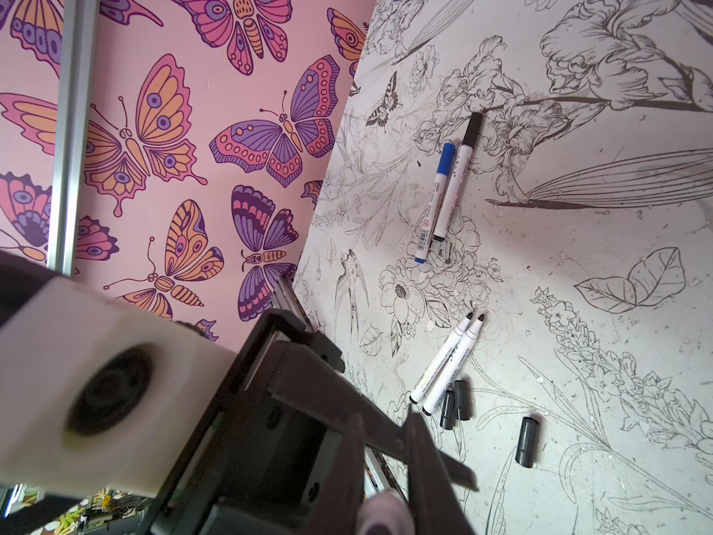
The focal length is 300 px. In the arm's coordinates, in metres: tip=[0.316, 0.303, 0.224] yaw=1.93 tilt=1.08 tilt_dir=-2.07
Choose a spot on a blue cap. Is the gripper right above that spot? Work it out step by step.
Blue cap: at (446, 160)
Spot straight below the gripper: (599, 381)
Gap right in the picture ≈ -0.112 m
Gap up in the picture ≈ 0.223 m
Picture right, in the arm's axes = (cos(yaw), sin(yaw)) = (cos(1.93), sin(1.93)) = (-0.352, 0.936)
Picture up, in the arm's axes = (-sin(yaw), cos(yaw)) = (-0.936, -0.352)
Move = gap right × picture right + gap up × picture up = -0.112 × (-0.352, 0.936) + 0.223 × (-0.936, -0.352) = (-0.169, -0.183) m
Goal = tip + move = (0.316, 0.303) + (-0.169, -0.183) = (0.147, 0.120) m
Distance to move = √((-0.169)² + (-0.183)²) = 0.249 m
Lined up (within 0.02 m)? 0.249 ≥ 0.02, so no
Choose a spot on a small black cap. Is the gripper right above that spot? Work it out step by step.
Small black cap: at (473, 129)
Spot straight below the gripper: (599, 381)
Gap right in the picture ≈ -0.074 m
Gap up in the picture ≈ 0.241 m
Picture right, in the arm's axes = (cos(yaw), sin(yaw)) = (cos(1.93), sin(1.93)) = (-0.352, 0.936)
Picture up, in the arm's axes = (-sin(yaw), cos(yaw)) = (-0.936, -0.352)
Move = gap right × picture right + gap up × picture up = -0.074 × (-0.352, 0.936) + 0.241 × (-0.936, -0.352) = (-0.200, -0.154) m
Goal = tip + move = (0.316, 0.303) + (-0.200, -0.154) = (0.116, 0.149) m
Distance to move = √((-0.200)² + (-0.154)²) = 0.252 m
Lined up (within 0.02 m)? 0.252 ≥ 0.02, so no
